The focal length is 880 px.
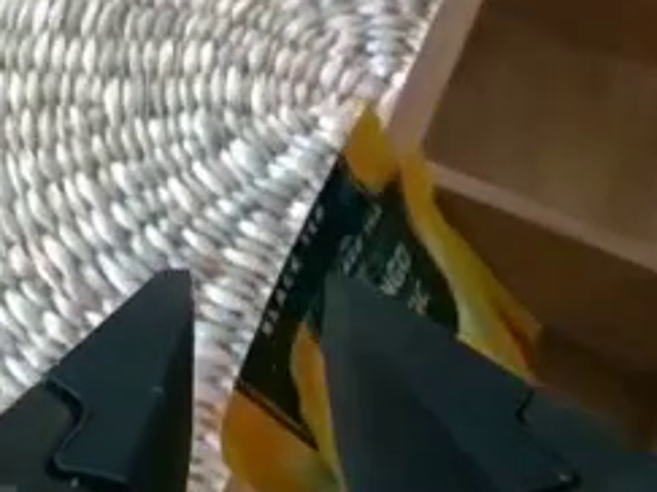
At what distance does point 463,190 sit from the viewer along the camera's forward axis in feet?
0.550

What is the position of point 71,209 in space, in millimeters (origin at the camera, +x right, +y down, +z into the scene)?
(-65, -9, 214)

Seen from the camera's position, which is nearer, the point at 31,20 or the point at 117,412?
the point at 117,412

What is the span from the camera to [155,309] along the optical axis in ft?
0.301

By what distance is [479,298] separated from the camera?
17.1 cm

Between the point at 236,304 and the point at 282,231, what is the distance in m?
0.022

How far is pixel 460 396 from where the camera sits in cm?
7.8

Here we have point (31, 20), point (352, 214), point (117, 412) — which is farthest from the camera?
point (31, 20)

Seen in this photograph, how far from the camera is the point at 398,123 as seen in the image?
17.2 centimetres

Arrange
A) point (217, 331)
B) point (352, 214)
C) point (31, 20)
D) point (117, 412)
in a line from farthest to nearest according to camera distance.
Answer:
1. point (31, 20)
2. point (217, 331)
3. point (352, 214)
4. point (117, 412)

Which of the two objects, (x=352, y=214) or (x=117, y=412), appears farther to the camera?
(x=352, y=214)

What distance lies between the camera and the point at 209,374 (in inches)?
7.89

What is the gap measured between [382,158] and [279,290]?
0.110 ft

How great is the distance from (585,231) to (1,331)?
12.9cm

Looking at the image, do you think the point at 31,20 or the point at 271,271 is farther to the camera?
the point at 31,20

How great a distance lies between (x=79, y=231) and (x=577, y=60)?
0.430 ft

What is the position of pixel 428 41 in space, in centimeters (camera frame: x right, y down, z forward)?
(2.0, -4.2, 18.3)

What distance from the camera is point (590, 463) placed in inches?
2.67

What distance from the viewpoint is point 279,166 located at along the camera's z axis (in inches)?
8.79

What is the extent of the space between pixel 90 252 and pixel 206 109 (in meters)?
0.050

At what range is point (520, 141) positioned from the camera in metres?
0.219

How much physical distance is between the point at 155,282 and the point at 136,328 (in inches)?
0.58

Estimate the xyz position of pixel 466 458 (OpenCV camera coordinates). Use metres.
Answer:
(0.010, 0.016, 0.070)
